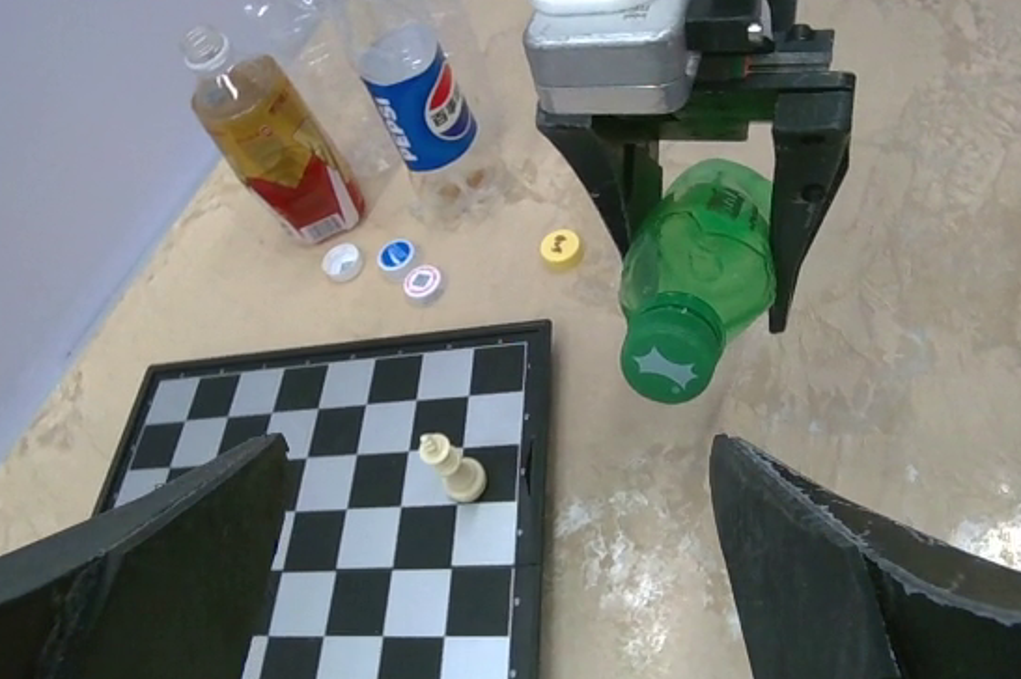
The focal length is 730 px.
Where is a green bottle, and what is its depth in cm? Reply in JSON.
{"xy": [697, 284], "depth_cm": 24.8}
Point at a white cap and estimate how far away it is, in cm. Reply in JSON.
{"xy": [422, 284], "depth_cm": 53.3}
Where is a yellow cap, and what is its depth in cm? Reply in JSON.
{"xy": [559, 247], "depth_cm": 51.7}
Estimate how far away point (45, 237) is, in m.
0.599
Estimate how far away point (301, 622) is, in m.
0.405
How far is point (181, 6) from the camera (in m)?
0.677
